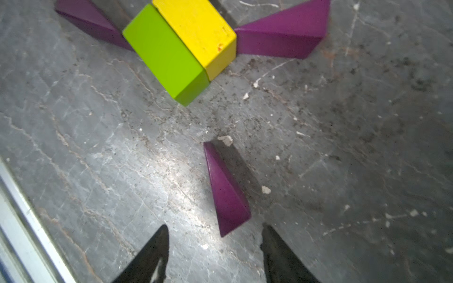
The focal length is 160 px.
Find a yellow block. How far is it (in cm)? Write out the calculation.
Pixel: (199, 25)
Endpoints: (182, 40), (218, 13)
Apparent size = sqrt((218 - 182)^2 + (40 - 13)^2) = 45 px
True size ≈ 3.0 cm
Distance from the camera = focal length * true size / apparent size = 160 * 3.0 / 45 = 10.7 cm
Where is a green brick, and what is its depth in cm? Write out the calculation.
Pixel: (154, 41)
Endpoints: (149, 68), (182, 42)
Apparent size = sqrt((182 - 149)^2 + (68 - 42)^2) = 42 px
True size ≈ 2.9 cm
Distance from the camera = focal length * true size / apparent size = 160 * 2.9 / 42 = 11.0 cm
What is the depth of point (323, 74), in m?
0.128
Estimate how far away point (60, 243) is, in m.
0.155
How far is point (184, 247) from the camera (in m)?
0.142
